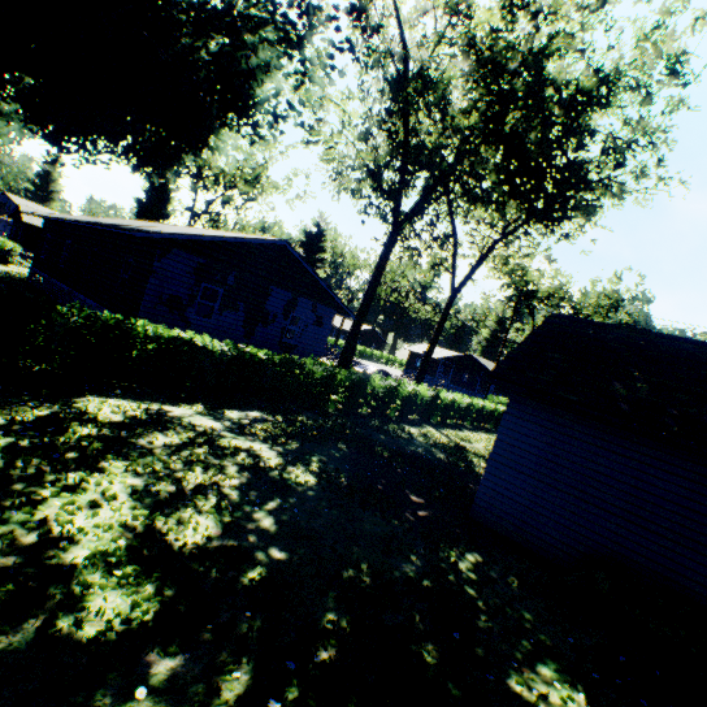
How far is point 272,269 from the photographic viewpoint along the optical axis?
20.6m

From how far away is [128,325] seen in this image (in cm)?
1197

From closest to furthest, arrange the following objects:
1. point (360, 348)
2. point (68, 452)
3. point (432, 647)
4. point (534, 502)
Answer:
point (432, 647)
point (68, 452)
point (534, 502)
point (360, 348)

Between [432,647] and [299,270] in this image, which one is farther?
[299,270]

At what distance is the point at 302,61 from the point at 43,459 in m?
17.2

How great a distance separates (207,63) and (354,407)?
1600 centimetres

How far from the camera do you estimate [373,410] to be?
20.7 metres

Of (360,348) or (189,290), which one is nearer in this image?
(189,290)

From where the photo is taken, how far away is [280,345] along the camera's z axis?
22.0 meters

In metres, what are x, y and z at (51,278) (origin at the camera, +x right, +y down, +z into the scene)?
(-18.07, -4.45, 25.85)

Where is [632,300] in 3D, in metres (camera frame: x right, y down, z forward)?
(43.68, -8.19, 63.38)

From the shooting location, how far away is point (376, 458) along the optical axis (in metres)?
12.6

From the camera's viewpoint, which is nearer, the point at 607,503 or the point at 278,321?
the point at 607,503

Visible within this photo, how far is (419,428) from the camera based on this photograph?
20.7m

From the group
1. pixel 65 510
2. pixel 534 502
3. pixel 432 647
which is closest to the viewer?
pixel 432 647

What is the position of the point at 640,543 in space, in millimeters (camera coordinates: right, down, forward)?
(5511, 3667, 7697)

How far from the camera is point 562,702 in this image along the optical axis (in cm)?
465

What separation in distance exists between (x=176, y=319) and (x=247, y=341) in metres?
3.65

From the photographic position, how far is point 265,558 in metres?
5.76

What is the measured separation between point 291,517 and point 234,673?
340 cm

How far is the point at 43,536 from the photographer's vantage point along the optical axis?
489 cm

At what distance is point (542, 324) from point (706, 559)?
6491 mm

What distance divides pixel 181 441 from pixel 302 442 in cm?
349
